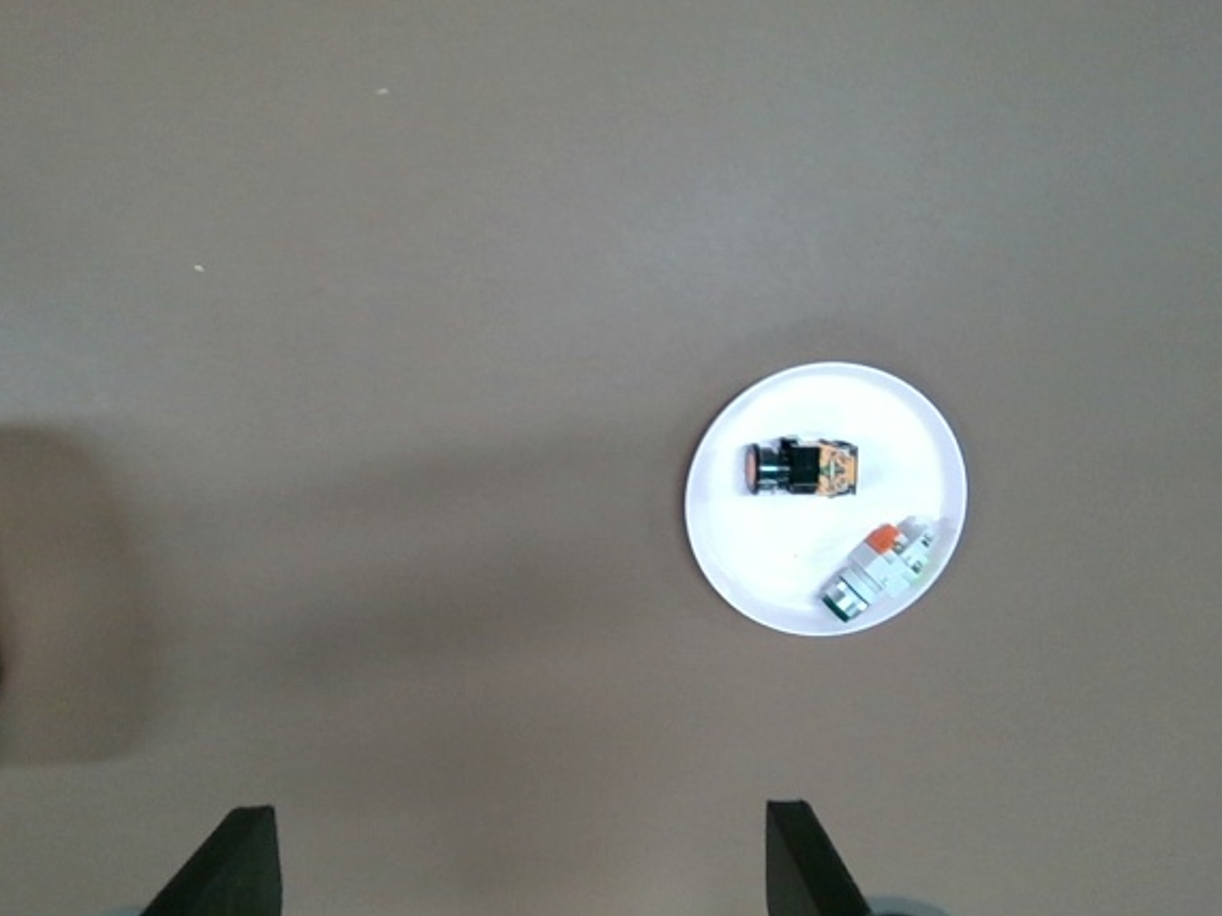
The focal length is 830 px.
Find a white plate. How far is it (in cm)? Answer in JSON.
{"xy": [769, 551], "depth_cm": 57.0}
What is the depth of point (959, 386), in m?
0.55
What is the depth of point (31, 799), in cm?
63.8
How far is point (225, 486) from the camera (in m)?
0.58
